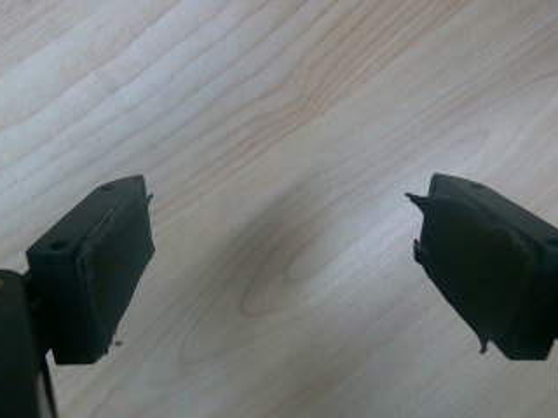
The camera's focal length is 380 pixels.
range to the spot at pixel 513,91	16.6 centimeters
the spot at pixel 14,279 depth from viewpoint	6.8 centimeters
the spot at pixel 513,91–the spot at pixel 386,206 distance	7.6 centimeters
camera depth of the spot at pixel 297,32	15.6 centimeters
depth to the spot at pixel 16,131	14.2 centimeters
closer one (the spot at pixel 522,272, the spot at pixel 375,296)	the spot at pixel 522,272
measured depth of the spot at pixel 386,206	15.8 centimeters
